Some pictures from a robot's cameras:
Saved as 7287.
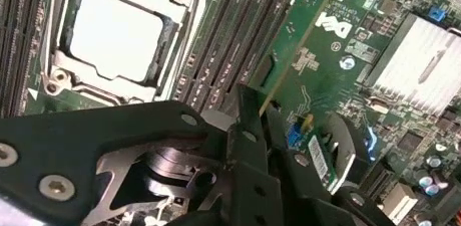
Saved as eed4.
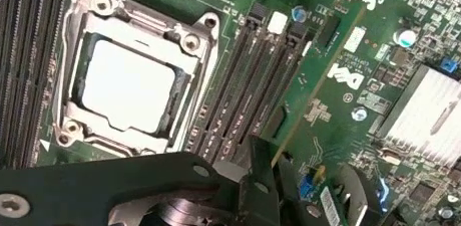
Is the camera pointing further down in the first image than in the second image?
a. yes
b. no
a. yes

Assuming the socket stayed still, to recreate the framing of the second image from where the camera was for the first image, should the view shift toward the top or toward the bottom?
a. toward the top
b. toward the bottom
a. toward the top

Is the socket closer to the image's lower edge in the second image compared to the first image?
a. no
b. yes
b. yes

